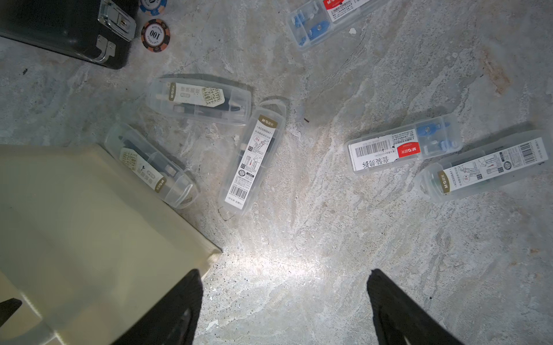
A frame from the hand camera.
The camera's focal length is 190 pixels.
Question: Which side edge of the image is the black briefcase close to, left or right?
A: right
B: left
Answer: B

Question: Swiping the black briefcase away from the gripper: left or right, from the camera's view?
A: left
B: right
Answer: A

